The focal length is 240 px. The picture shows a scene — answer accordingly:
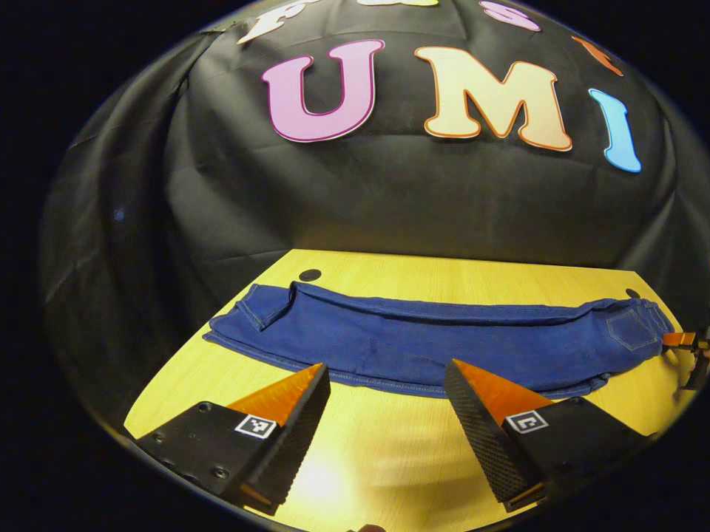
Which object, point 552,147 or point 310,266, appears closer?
point 552,147

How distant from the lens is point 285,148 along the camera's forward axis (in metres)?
0.508

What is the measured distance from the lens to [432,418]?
21.6cm

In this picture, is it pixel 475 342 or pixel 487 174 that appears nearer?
pixel 475 342

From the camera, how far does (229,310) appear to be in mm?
466

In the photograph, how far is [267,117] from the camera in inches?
18.34

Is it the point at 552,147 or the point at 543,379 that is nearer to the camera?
the point at 543,379

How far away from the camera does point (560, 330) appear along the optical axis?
268mm

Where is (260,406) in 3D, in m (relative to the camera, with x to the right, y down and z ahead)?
(-0.048, 0.074, 0.087)

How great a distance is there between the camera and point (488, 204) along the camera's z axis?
0.435 m

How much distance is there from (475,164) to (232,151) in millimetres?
639

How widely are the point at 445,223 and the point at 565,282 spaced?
13.10 inches

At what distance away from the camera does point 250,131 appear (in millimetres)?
499

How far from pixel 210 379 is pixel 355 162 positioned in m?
0.560

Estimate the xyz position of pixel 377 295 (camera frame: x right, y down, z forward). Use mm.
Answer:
(45, 67, 470)

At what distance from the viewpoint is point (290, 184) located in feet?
1.853

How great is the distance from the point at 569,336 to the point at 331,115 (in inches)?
26.48

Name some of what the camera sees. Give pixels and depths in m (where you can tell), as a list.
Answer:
- waist (640, 326)
- cuffs (245, 317): 0.443 m
- counter (385, 443): 0.196 m
